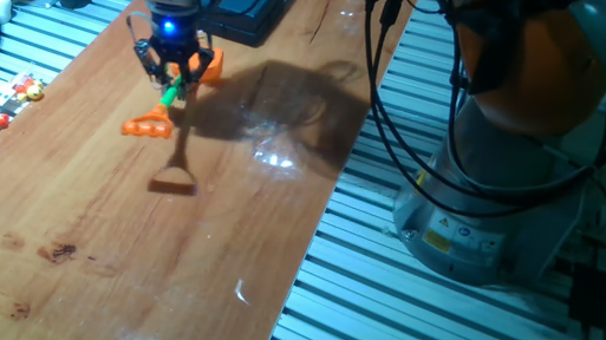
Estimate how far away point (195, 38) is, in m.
0.88
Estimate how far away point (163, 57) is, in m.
0.91
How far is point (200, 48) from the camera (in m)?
0.90
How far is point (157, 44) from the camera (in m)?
0.90
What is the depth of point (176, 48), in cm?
89.9
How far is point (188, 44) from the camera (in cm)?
89.0
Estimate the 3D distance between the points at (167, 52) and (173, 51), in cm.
1.1
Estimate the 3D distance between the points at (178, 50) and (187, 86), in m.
0.08
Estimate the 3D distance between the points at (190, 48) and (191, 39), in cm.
2.4
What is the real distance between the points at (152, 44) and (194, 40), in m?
0.07
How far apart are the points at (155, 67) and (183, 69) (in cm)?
5.8
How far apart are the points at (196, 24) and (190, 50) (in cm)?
4.7
